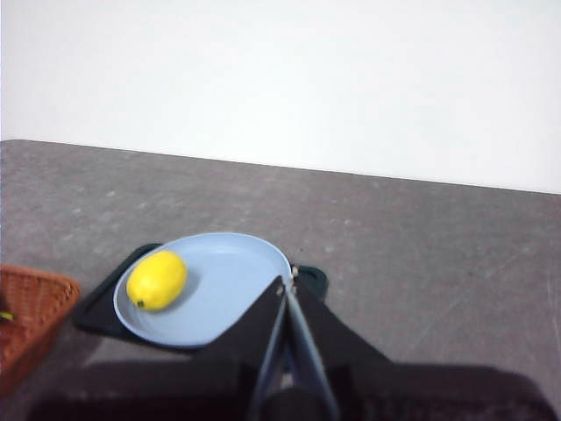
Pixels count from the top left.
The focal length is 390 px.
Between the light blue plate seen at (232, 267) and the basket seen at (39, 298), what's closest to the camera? the basket
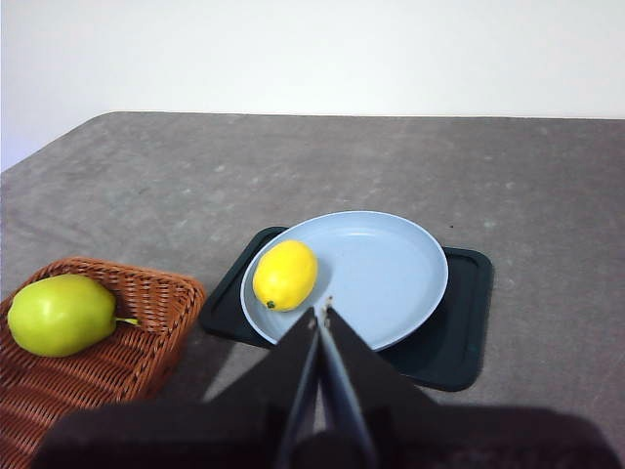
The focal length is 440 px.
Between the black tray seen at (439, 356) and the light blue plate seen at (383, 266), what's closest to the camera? the black tray
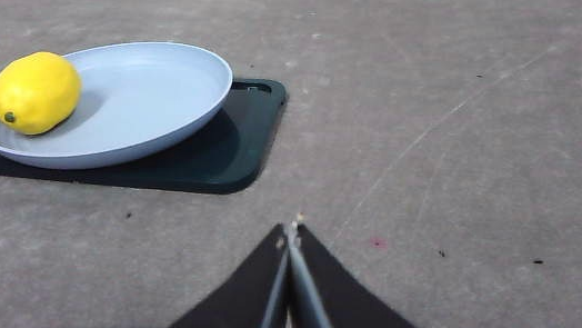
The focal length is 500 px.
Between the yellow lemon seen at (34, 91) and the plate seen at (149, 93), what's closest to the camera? the yellow lemon
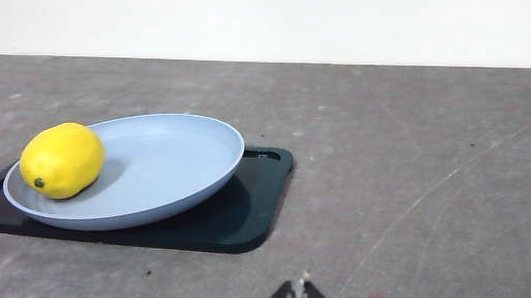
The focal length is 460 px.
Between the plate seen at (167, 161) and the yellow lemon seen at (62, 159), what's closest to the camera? the yellow lemon
